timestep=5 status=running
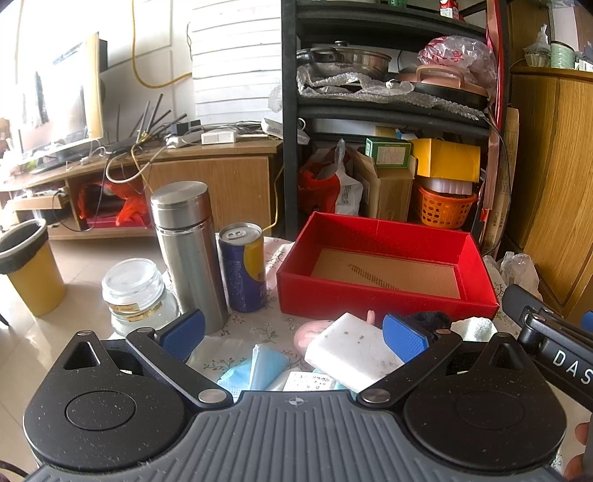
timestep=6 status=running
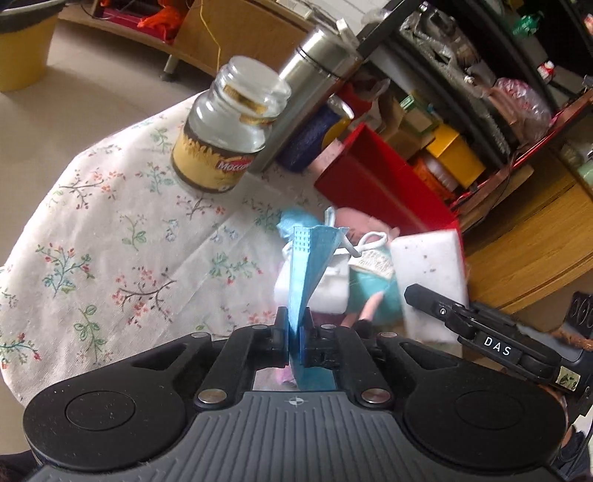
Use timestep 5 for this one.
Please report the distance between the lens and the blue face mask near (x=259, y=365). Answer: 22.6 cm
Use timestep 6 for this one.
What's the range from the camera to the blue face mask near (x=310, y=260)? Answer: 11.9 cm
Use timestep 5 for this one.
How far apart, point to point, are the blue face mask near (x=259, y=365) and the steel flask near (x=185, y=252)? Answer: 13.3 cm
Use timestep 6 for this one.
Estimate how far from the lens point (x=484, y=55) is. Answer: 61.9 cm
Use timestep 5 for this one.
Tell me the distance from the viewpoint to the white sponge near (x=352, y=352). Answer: 19.0 cm
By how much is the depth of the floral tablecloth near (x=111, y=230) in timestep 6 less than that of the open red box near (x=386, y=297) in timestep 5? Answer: 11.0 cm
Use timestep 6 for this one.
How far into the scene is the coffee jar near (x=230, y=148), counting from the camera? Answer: 21.0 cm
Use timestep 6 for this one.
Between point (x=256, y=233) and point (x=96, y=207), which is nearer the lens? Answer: point (x=96, y=207)
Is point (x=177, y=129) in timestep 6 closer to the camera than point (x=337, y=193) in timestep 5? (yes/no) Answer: yes
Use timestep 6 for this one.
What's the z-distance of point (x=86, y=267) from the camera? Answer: 16.7 cm
